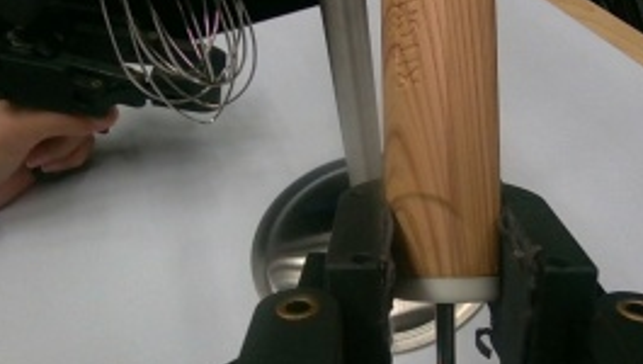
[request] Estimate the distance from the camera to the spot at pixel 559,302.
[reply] About 7.1 centimetres
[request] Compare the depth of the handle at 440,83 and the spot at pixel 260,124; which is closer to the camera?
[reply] The handle at 440,83
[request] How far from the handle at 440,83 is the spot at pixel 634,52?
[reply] About 42.3 centimetres
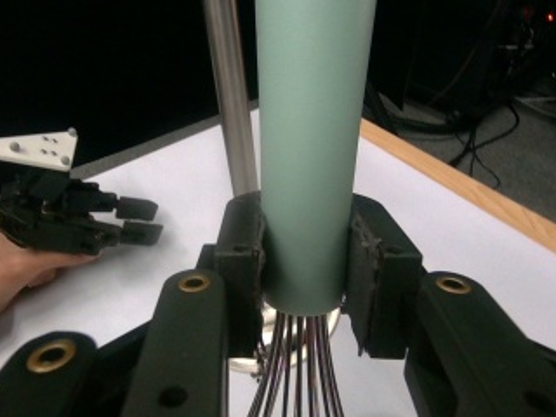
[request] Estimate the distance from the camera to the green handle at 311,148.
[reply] About 8.0 centimetres
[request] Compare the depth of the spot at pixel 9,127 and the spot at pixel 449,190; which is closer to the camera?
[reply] The spot at pixel 449,190
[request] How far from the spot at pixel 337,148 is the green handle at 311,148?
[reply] About 0.6 centimetres
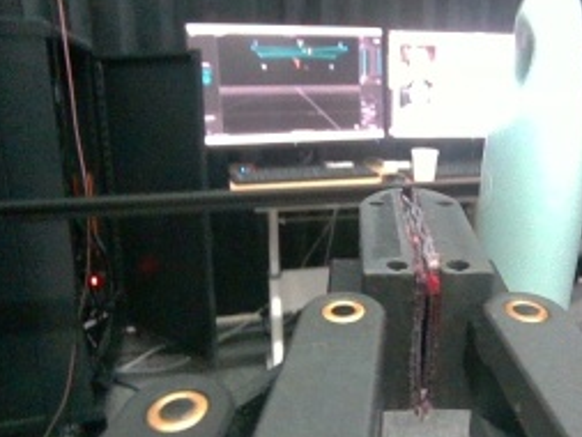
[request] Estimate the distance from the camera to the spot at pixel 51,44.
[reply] About 128.6 centimetres
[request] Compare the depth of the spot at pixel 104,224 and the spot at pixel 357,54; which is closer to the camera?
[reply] The spot at pixel 357,54
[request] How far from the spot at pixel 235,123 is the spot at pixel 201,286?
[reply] About 53.2 centimetres
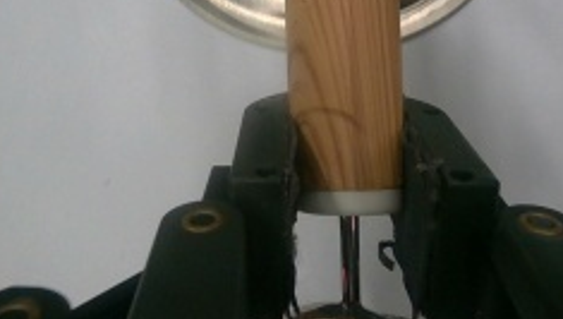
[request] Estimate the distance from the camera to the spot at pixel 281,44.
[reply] About 18.1 centimetres
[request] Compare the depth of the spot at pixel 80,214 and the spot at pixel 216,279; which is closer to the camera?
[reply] The spot at pixel 216,279
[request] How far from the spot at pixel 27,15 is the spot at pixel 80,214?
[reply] About 8.0 centimetres
